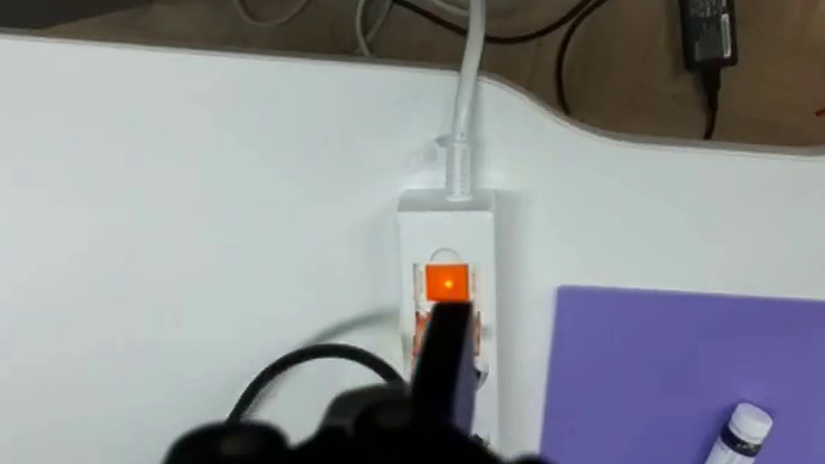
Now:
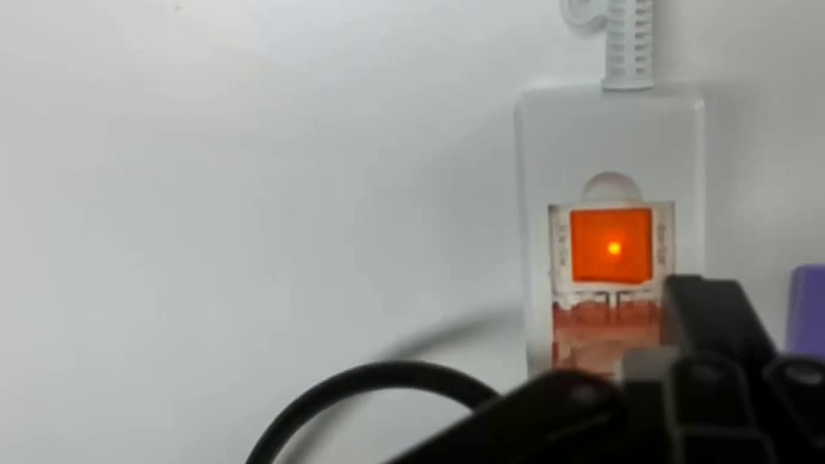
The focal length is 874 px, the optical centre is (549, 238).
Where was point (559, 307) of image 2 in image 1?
[419, 313]
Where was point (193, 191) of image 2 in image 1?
[205, 242]
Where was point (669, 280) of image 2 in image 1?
[462, 317]
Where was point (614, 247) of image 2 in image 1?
[448, 283]
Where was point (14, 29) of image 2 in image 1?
[97, 149]
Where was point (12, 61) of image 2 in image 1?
[95, 167]
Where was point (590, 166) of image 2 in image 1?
[434, 244]
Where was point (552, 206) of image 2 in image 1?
[415, 264]
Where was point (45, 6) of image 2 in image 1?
[117, 137]
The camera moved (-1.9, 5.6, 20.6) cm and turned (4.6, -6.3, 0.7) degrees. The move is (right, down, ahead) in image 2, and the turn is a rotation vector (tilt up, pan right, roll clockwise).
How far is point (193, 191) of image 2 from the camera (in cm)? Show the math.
Match in image 1: (205, 242)
Lens distortion: small
Without the rotation = (205, 242) rotated by (-4.6, 6.3, -0.7) degrees = (311, 315)
Shift in y = 315 - 191 = 124 px
Pixels from centre = 315 - 238 = 77 px
Depth = (focal length * move down - pixels from centre * move ahead) / shift = (874 * 5.6 - 77 * 20.6) / 124 = (4894.4 - 1586.2) / 124 = 3308.2 / 124 = 26.7 cm
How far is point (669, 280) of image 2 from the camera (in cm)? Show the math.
Match in image 1: (462, 317)
Lens distortion: small
Without the rotation = (462, 317) rotated by (-4.6, 6.3, -0.7) degrees = (559, 388)
Shift in x = 559 - 669 = -110 px
Pixels from centre = 559 - 549 = 10 px
Depth = (focal length * move right - pixels from centre * move ahead) / shift = (874 * (-1.9) - 10 * 20.6) / (-110) = (-1660.6 - 206) / (-110) = -1866.6 / (-110) = 17.0 cm
